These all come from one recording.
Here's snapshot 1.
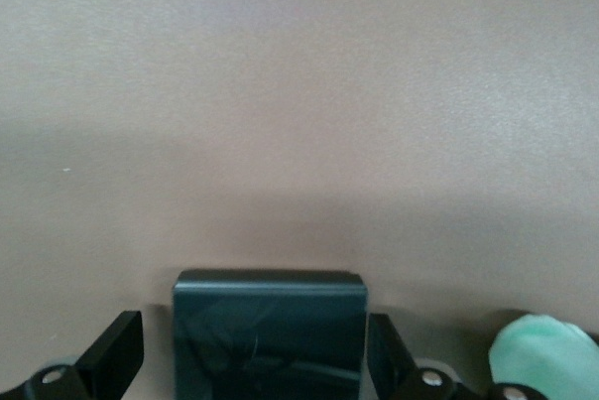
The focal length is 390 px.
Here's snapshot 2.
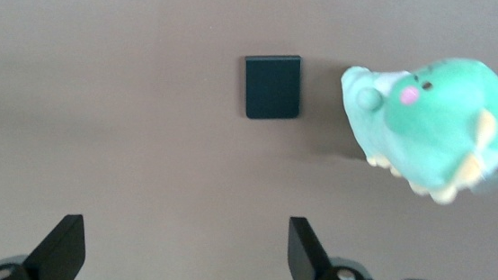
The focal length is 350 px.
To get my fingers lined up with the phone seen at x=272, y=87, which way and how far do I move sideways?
9.4 cm to the right
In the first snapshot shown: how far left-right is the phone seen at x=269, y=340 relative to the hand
0.5 cm to the right
